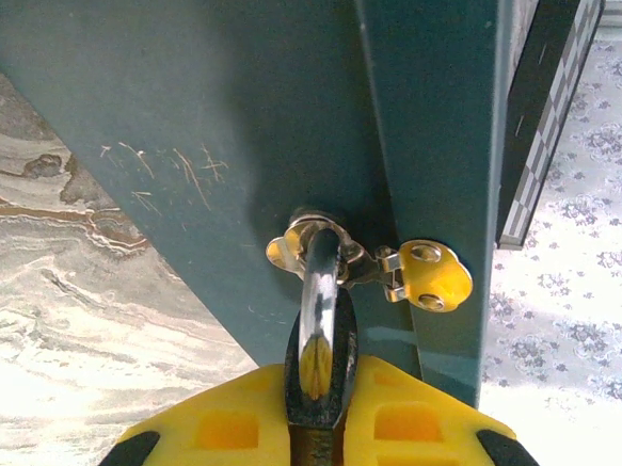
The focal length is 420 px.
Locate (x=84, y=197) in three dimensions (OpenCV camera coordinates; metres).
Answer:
(-0.070, -0.011, 0.127)

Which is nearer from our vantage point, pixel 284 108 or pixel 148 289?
pixel 284 108

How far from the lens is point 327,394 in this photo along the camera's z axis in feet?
0.23

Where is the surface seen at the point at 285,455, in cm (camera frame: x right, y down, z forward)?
(-0.4, 3.3, 6.1)

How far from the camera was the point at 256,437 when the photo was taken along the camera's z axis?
63 millimetres

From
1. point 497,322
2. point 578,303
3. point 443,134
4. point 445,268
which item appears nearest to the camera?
point 443,134

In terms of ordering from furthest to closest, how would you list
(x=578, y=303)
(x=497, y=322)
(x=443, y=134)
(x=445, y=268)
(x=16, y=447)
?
(x=497, y=322), (x=578, y=303), (x=16, y=447), (x=445, y=268), (x=443, y=134)

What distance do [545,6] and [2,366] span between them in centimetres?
55.6

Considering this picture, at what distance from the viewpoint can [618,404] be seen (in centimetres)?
58.4

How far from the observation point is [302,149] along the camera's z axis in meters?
0.07

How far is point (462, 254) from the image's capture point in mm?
78

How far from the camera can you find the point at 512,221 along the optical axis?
0.50 meters

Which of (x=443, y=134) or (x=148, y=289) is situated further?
(x=148, y=289)

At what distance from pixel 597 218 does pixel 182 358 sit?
0.67 m

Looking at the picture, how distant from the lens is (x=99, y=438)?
159mm

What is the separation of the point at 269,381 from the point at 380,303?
1.51 inches

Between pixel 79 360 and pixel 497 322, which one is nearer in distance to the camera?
pixel 79 360

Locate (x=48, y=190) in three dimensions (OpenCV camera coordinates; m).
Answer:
(-0.075, -0.012, 0.118)

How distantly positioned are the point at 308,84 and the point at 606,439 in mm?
735

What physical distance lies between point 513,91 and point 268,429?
1.638 ft

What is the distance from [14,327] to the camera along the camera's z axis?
0.400ft

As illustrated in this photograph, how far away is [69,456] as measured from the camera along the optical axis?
0.15m

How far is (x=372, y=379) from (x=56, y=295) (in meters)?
0.10
